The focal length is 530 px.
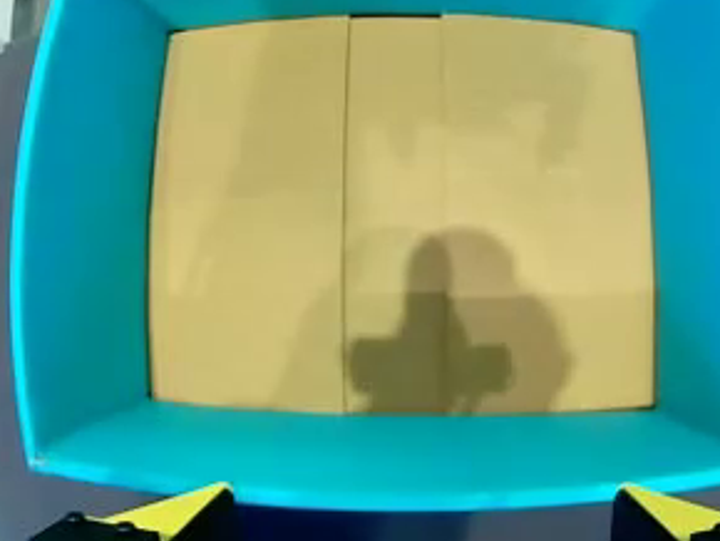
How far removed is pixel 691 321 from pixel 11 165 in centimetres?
54.2

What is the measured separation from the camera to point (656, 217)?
314mm

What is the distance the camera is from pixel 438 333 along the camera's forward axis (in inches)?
13.17

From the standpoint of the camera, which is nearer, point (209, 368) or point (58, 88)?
point (58, 88)

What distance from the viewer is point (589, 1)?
300 mm

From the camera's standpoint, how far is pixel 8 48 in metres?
0.403

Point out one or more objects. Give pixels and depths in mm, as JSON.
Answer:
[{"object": "shoebox", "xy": [85, 234], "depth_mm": 286}]

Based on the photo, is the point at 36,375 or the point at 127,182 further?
the point at 127,182

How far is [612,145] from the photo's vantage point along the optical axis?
12.82 inches

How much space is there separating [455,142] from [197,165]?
0.181m

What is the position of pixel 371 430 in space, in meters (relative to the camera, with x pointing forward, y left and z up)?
(0.300, -0.005, -0.094)

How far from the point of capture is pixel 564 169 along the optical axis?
32.9 centimetres

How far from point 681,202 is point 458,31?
0.631 feet

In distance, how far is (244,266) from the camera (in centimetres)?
35.2

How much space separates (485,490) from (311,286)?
18.6cm

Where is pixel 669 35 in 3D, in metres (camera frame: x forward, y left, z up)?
(0.271, -0.193, 0.156)

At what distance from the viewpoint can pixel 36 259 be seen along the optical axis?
23.9 cm

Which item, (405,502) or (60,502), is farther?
(60,502)
